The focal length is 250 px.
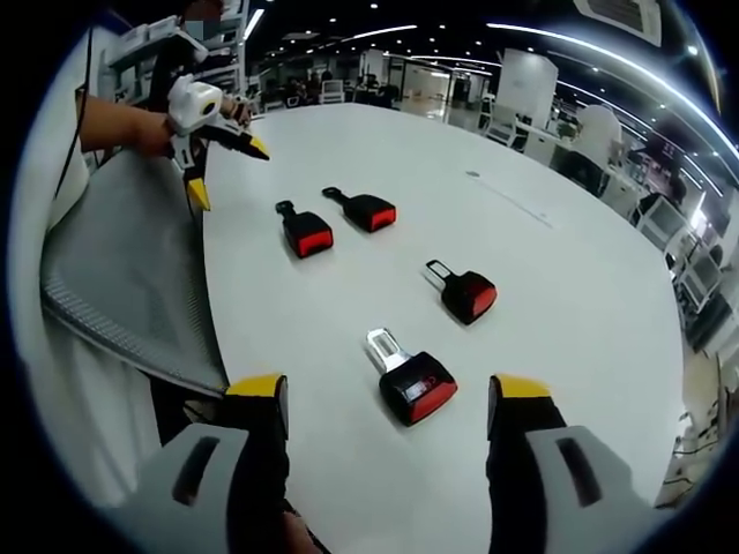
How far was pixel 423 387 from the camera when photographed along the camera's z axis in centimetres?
16.9

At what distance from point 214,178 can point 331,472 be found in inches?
25.36

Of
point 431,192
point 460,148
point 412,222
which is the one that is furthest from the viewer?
point 460,148

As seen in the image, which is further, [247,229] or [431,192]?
[431,192]

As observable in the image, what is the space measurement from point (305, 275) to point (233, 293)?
0.299 ft

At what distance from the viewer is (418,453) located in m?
0.155

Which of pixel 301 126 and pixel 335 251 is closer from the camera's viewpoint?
pixel 335 251

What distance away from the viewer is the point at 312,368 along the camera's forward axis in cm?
20.3

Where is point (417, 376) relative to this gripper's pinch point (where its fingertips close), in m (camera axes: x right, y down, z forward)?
(0.027, 0.015, 0.050)

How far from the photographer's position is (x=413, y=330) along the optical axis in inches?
9.55

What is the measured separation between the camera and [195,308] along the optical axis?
0.776ft

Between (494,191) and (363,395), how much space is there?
580mm

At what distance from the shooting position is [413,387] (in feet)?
0.555

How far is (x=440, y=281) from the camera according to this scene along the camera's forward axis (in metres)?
0.297

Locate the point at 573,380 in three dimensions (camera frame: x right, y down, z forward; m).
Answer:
(0.229, 0.121, 0.198)

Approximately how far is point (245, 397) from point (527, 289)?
0.348 meters

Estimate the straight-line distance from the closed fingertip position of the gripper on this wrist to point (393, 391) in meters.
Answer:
0.052

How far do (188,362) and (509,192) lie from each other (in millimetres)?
733

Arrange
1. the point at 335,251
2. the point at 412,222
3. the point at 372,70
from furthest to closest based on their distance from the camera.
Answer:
the point at 372,70 → the point at 412,222 → the point at 335,251

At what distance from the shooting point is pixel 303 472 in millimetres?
135

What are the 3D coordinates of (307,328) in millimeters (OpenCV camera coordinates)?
(-68, 51, 233)

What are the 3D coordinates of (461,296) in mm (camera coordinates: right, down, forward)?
(88, 20, 246)

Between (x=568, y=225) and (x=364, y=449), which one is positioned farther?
(x=568, y=225)

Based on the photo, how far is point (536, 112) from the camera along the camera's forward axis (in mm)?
2937

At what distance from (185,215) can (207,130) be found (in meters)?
0.164

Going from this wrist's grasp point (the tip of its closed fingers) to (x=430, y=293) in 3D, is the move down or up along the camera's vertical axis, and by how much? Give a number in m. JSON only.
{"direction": "up", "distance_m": 0.042}

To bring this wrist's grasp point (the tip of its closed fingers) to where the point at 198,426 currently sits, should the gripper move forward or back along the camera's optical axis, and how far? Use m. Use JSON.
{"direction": "back", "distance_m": 0.072}
